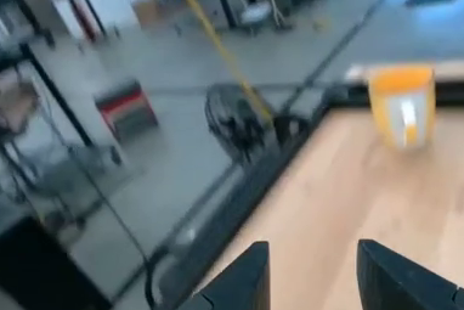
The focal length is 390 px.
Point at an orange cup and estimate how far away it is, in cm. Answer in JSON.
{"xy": [403, 106], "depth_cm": 50.8}
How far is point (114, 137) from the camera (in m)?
3.203
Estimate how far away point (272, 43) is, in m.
4.009
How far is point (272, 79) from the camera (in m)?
3.263
